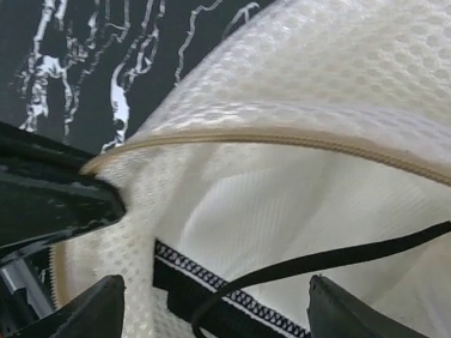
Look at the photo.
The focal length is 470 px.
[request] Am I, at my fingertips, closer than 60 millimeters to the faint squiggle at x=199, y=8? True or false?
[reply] False
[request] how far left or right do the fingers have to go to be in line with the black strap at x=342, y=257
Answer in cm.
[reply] 4.5 centimeters right
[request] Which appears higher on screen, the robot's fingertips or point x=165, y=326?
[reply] The robot's fingertips
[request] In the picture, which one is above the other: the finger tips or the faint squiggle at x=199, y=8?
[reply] The faint squiggle at x=199, y=8
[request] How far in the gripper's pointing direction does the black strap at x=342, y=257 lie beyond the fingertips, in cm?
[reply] 1.4 centimeters
